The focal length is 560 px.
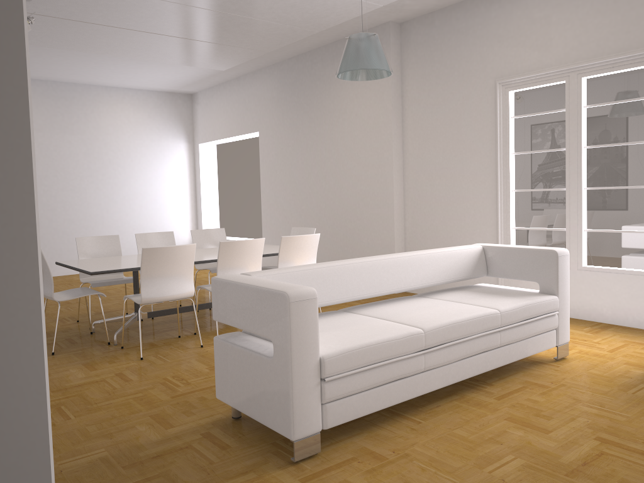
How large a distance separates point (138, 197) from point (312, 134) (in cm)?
434

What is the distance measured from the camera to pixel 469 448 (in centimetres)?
283

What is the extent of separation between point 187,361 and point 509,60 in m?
4.50

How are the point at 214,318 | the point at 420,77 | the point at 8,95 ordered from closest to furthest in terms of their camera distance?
the point at 8,95 → the point at 214,318 → the point at 420,77

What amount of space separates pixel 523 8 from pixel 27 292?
21.3ft

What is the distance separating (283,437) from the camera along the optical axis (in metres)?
3.02

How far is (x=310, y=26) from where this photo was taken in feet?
21.7

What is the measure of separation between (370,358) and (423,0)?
4833mm

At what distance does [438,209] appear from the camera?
22.6 ft

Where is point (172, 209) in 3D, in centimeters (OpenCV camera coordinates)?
(-307, -41, 1142)

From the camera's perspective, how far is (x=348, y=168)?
7893 millimetres

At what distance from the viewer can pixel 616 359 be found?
4.23m

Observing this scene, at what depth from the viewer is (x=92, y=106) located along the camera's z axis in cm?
1039

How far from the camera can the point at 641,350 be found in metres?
4.43

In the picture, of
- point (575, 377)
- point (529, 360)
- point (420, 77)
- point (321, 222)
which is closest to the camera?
point (575, 377)

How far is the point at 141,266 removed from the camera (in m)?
4.57

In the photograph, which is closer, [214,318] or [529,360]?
[214,318]

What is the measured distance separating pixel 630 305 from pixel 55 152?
366 inches

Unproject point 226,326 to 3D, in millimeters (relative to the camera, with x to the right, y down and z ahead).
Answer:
(-980, 990, 5695)

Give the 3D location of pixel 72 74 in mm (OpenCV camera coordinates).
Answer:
(-4262, -2648, 9507)

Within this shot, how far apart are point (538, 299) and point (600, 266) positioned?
1845 millimetres

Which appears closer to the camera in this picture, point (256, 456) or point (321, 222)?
point (256, 456)

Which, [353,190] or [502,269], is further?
[353,190]
